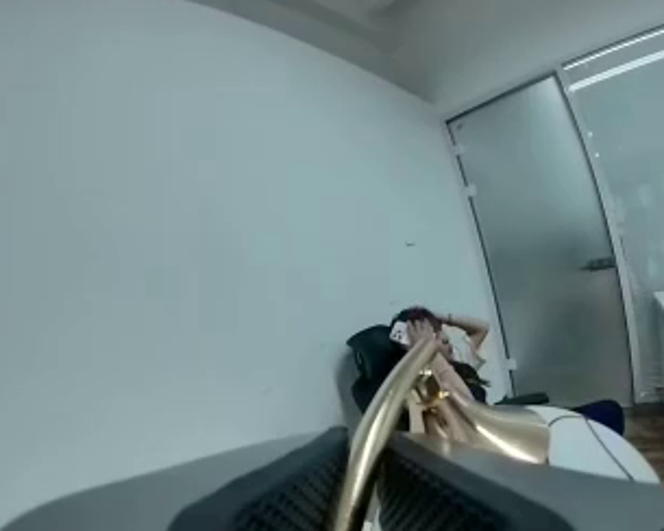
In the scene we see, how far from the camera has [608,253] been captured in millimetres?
2022

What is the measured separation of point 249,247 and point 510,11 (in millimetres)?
2818

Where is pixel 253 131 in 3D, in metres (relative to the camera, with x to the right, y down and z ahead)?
(-0.320, -0.539, 1.260)

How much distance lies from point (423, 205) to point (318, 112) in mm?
941

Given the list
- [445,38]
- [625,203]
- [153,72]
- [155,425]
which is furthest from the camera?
[445,38]

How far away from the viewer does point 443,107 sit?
2.59 m

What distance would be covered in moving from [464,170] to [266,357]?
92.20 inches

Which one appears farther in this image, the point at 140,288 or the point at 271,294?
the point at 271,294

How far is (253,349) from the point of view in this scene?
3.496 feet

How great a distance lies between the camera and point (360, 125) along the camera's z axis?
1800mm

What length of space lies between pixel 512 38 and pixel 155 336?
3089mm

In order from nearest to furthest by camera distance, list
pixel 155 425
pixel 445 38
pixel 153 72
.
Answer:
pixel 155 425, pixel 153 72, pixel 445 38

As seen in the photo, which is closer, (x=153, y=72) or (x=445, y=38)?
(x=153, y=72)

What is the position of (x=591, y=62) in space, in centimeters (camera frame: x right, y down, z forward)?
(198.6, -160.4, 186.6)

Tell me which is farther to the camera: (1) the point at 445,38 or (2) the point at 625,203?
(1) the point at 445,38

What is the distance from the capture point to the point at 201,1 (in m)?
1.30

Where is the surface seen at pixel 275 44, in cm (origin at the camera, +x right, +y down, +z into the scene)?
(-29.8, -111.0, 146.6)

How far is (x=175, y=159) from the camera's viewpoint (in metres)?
1.01

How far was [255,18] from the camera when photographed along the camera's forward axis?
155.6cm

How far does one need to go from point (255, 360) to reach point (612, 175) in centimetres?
271.8

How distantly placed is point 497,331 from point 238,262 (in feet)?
7.78

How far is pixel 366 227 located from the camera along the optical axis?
1.63 meters

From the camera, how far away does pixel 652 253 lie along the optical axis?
1.82 m
